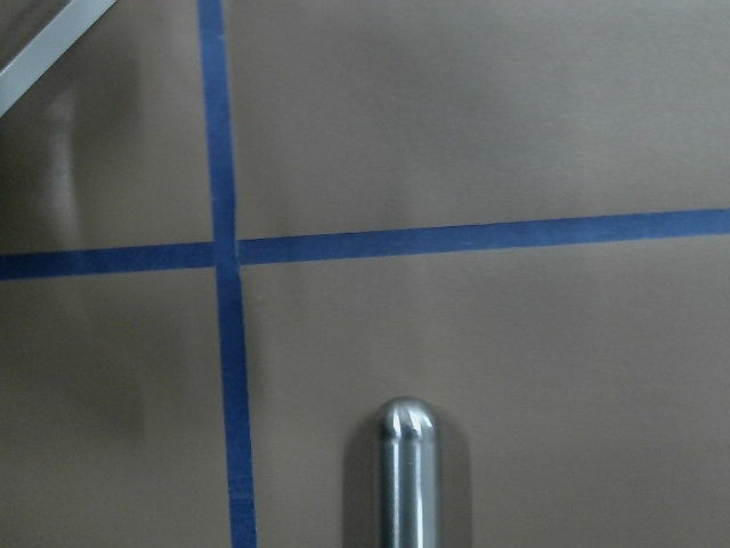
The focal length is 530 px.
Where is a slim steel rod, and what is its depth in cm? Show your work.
Position in the image: (406, 421)
Opposite edges: (379, 473), (438, 472)
Span in the image = √((438 − 379)² + (473 − 472)²) = 59 px
True span ≈ 2.1 cm
Depth = focal length × true span / span in the image = 530 × 2.1 / 59 = 18.9 cm
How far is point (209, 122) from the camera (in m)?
0.20
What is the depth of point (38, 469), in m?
0.20
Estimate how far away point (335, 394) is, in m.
0.20
